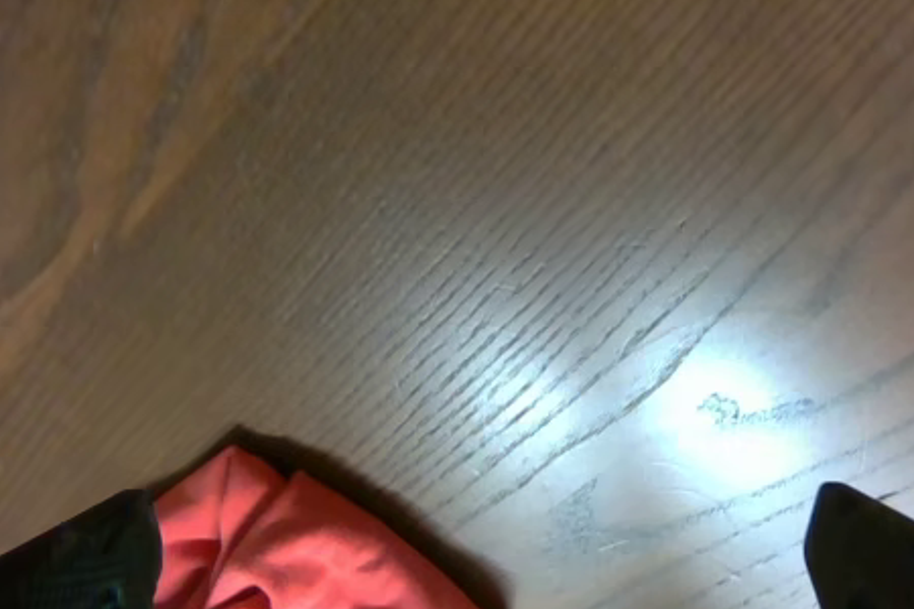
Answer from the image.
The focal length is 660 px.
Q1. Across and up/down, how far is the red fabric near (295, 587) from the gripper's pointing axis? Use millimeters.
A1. left: 66 and down: 122

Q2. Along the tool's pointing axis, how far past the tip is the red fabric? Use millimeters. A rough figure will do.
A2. 100

